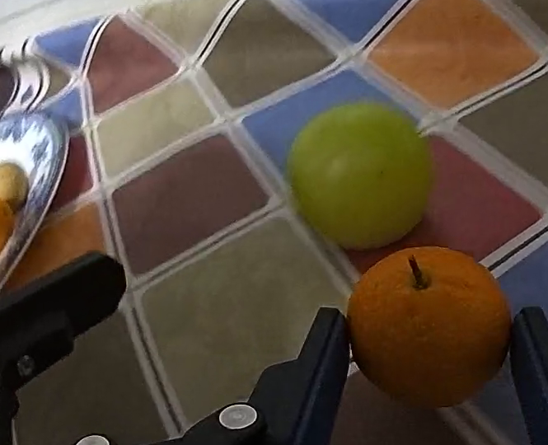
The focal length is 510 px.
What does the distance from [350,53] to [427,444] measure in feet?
0.681

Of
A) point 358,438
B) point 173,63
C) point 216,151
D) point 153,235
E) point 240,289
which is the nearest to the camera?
point 358,438

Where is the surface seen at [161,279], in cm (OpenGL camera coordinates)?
(-4.6, -2.3, -20.3)

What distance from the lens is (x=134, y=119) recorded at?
0.297m

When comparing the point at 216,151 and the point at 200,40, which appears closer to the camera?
the point at 216,151

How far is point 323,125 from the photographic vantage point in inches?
6.48

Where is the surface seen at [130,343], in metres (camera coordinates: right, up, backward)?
(-0.057, -0.045, -0.187)

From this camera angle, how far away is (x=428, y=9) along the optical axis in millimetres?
236

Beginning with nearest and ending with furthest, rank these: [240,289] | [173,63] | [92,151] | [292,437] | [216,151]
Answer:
[292,437] < [240,289] < [216,151] < [92,151] < [173,63]

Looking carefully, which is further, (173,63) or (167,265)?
(173,63)

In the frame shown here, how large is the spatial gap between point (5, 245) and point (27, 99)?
0.625 ft

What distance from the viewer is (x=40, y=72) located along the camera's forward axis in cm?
37.6

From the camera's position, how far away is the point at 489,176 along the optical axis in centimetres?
18.4

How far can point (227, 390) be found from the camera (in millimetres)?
161

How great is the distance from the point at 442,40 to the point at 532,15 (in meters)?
0.050

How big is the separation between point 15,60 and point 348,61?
0.285 m

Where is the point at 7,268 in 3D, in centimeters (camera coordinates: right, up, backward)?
(-13.1, -2.3, -22.1)

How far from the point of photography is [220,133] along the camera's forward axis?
257mm

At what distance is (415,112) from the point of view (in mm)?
224

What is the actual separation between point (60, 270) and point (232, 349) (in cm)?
7.5

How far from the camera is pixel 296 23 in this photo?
27.1cm

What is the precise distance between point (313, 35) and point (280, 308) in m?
0.165

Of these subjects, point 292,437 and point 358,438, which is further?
point 358,438
